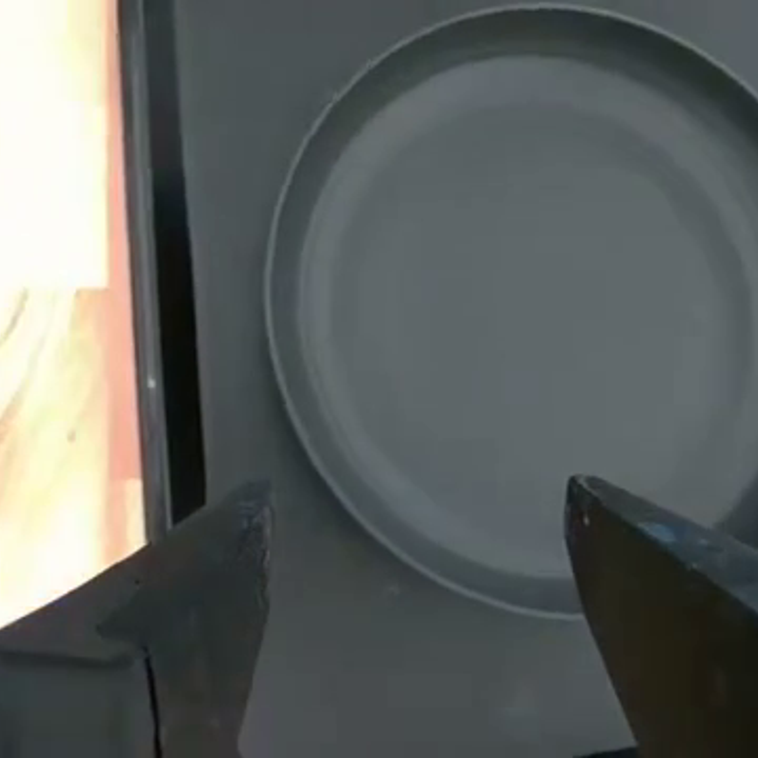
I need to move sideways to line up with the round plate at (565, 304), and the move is 77 mm to the right.
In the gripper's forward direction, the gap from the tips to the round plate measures 198 mm.
